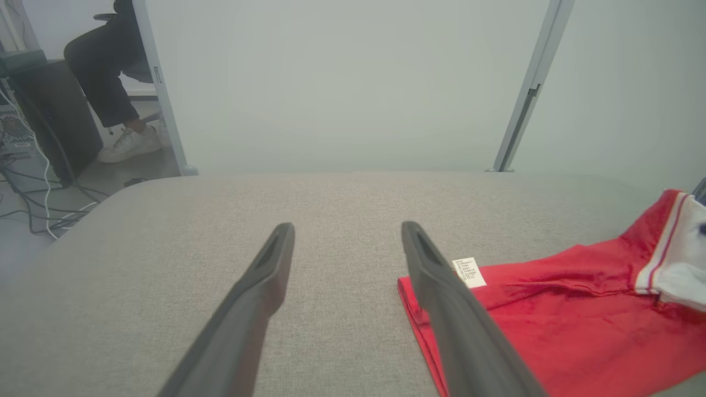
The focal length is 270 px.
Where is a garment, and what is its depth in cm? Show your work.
Position in the image: (106, 50)
Edge pixels: (98, 28), (122, 122)
Apparent size = √((122 - 98)² + (122 - 28)²) = 97 px
Physical size ≈ 43.5 cm
Distance from the camera = focal length · physical size / apparent size = 270 · 43.5 / 97 = 121.1 cm
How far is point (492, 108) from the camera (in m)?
0.786
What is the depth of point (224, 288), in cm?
27.4
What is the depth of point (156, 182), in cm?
45.1
